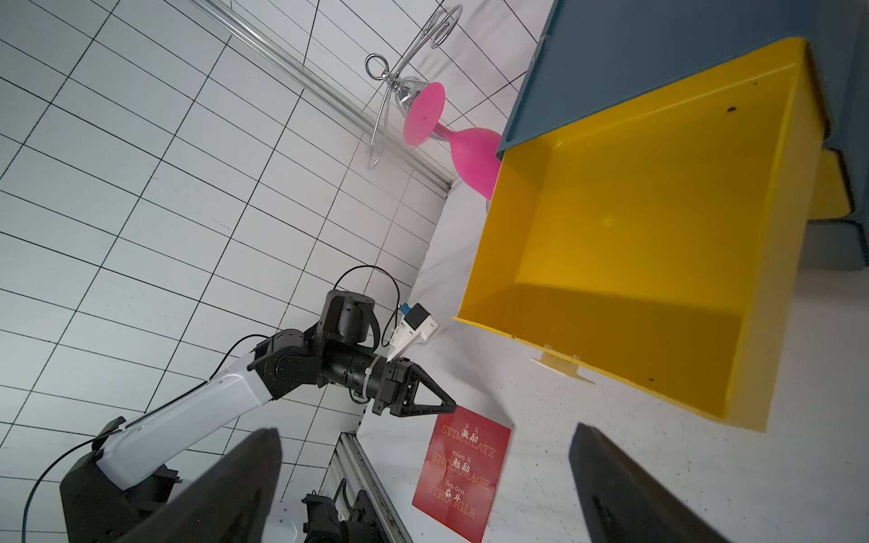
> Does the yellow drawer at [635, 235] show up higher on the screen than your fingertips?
yes
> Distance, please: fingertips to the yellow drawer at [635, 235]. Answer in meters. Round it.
0.21
